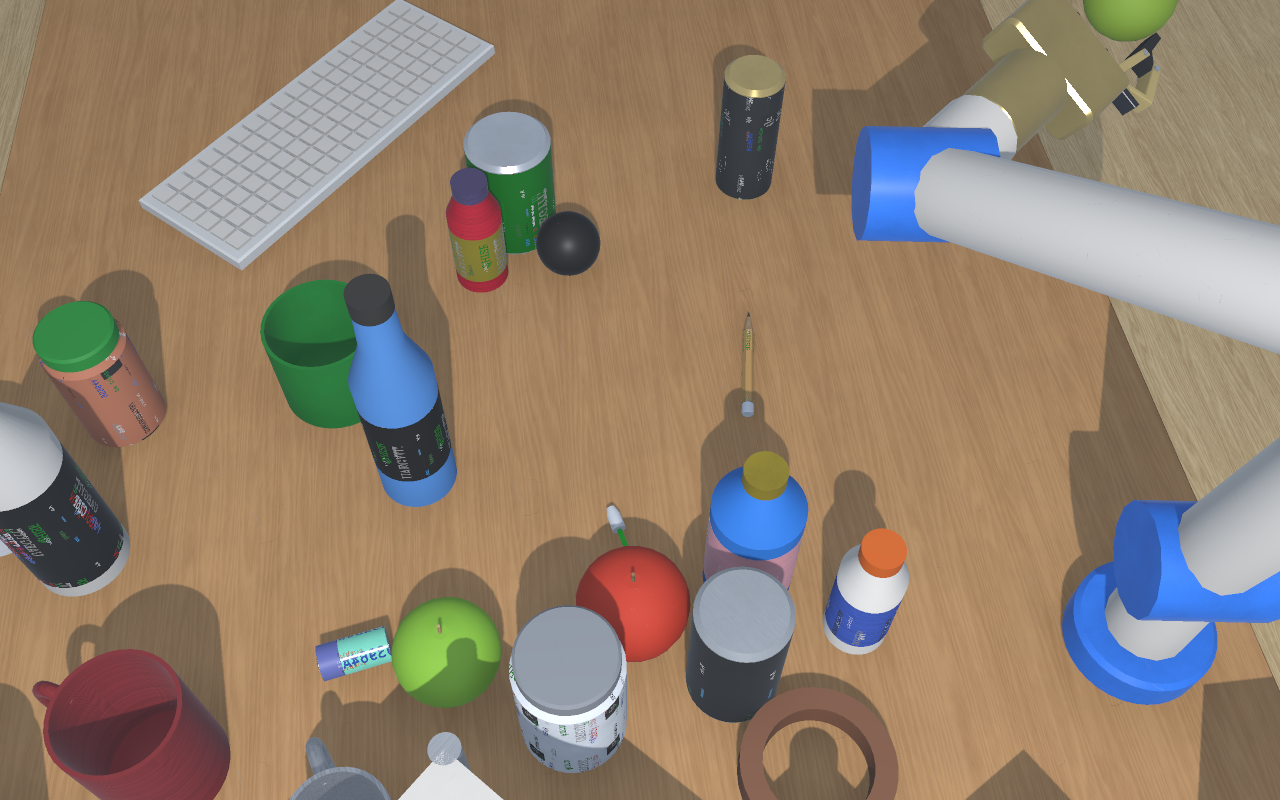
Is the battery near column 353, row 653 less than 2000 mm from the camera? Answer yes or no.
yes

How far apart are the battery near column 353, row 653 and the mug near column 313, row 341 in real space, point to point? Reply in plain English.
From the battery near column 353, row 653 to the mug near column 313, row 341 it is 292 mm.

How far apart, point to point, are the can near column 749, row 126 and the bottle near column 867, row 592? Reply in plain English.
Taking depth into account, the can near column 749, row 126 and the bottle near column 867, row 592 are 445 mm apart.

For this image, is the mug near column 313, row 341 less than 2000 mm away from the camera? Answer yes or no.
yes

